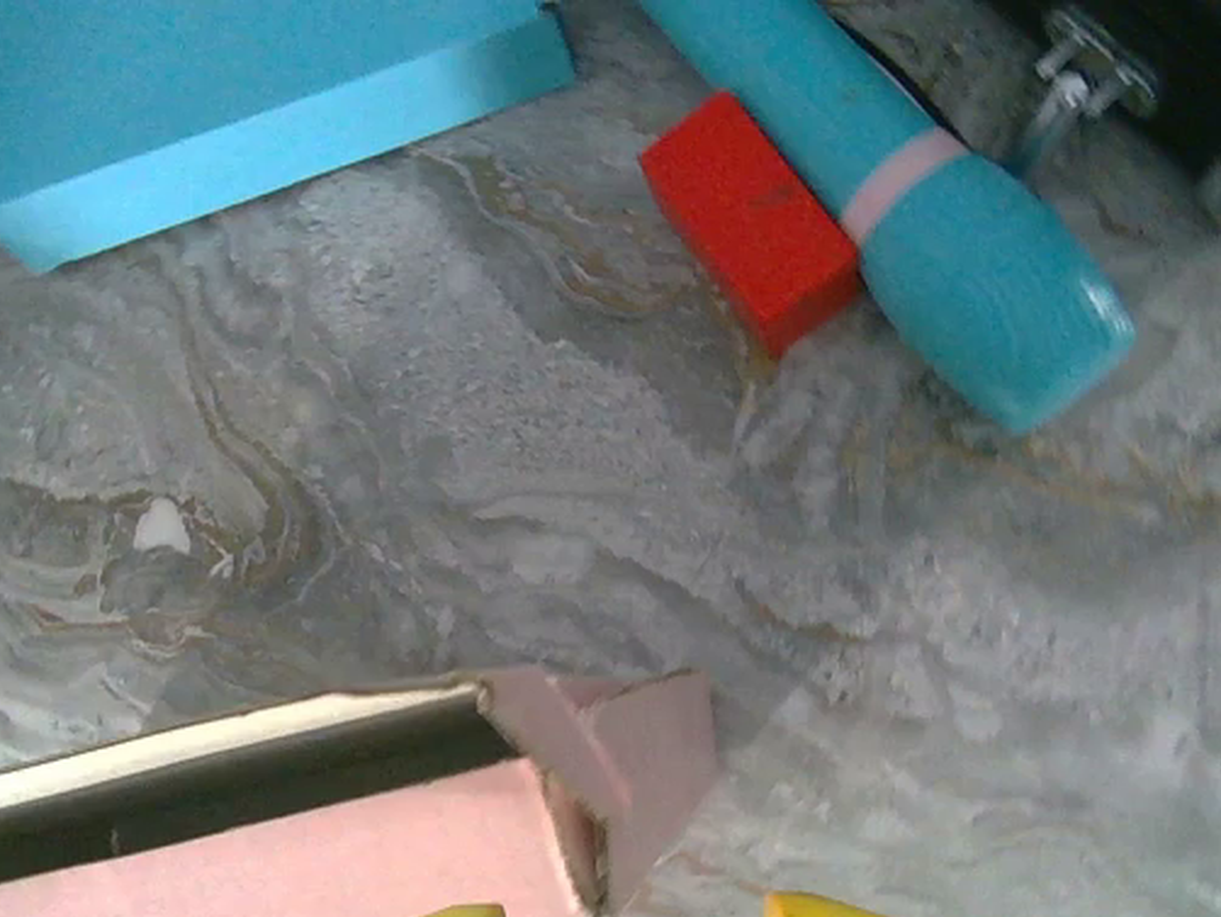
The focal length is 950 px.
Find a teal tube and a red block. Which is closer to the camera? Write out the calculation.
Teal tube: at (976, 268), depth: about 21.8 cm
Red block: at (777, 254), depth: about 24.2 cm
Compare the depths: 21.8 < 24.2
Answer: teal tube
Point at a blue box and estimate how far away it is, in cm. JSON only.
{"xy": [117, 120], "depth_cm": 28.9}
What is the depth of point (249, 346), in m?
0.308
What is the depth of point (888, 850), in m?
0.252
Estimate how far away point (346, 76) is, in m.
0.274
